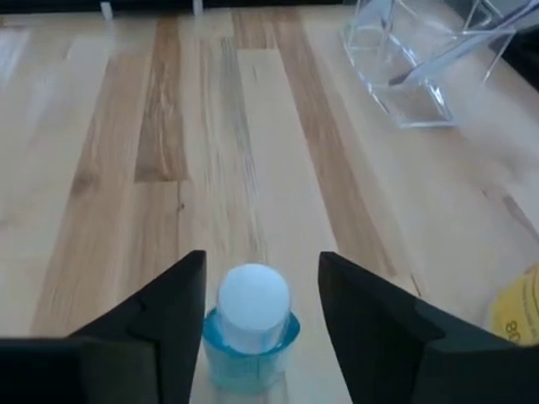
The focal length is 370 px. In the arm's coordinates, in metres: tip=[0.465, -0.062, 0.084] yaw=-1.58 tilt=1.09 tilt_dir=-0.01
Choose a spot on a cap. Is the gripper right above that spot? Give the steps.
Cap: pixel (252, 297)
Going straight down, the gripper lands at: (262, 276)
Gap right in the image ≈ -0.003 m
Gap up in the image ≈ -0.007 m
Image right, in the arm's axes = (cos(yaw), sin(yaw)) = (cos(-1.58), sin(-1.58)) = (-0.009, -1.000)
Image up, in the arm's axes = (-sin(yaw), cos(yaw)) = (1.000, -0.009)
Move = gap right × image right + gap up × image up = -0.003 × (-0.009, -1.000) + (-0.007) × (1.000, -0.009) = (-0.007, 0.003) m
Target = tip + move = (0.465, -0.062) + (-0.007, 0.003) = (0.458, -0.059) m
Length of the move = √((-0.007)² + 0.003²) = 0.008 m
Lined up (within 0.02 m)? 0.008 < 0.02, so yes
